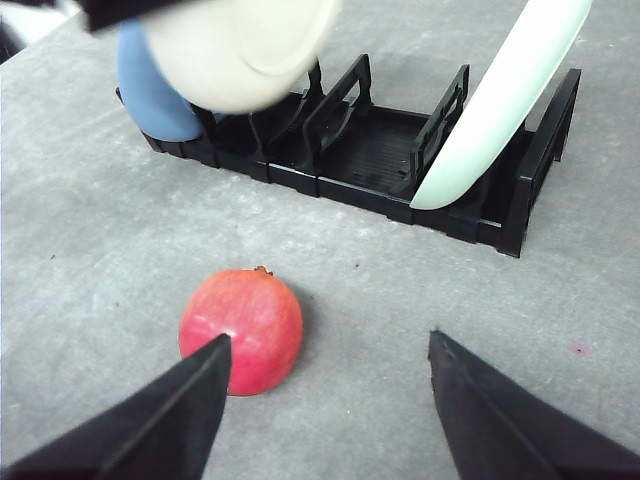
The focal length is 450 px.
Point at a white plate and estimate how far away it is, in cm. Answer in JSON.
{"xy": [241, 51], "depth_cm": 27.4}
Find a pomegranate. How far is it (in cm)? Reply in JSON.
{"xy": [242, 331], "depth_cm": 26.3}
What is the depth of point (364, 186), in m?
0.377
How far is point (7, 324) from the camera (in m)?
0.394
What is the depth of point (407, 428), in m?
0.272
